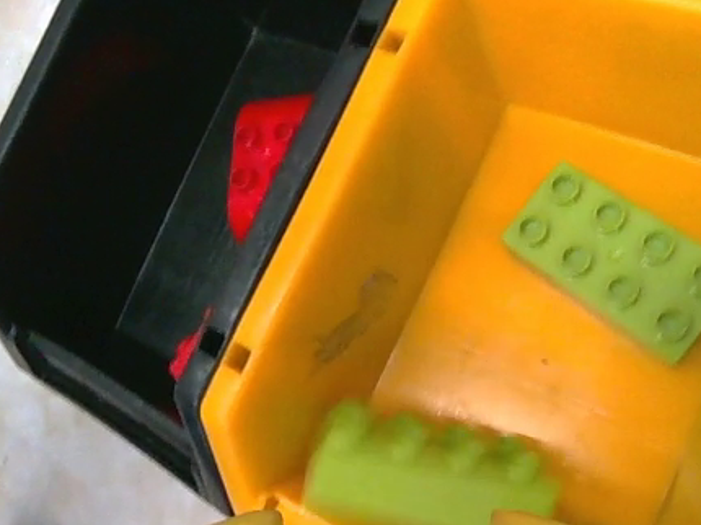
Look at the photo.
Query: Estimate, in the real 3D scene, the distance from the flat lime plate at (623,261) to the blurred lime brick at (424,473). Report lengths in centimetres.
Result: about 8.4 centimetres
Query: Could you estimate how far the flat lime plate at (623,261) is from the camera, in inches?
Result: about 7.2 inches
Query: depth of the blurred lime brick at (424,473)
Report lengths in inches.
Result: about 6.7 inches
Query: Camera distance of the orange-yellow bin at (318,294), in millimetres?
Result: about 169 millimetres
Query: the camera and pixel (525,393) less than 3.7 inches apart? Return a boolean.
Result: false
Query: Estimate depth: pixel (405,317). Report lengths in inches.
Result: about 8.7 inches
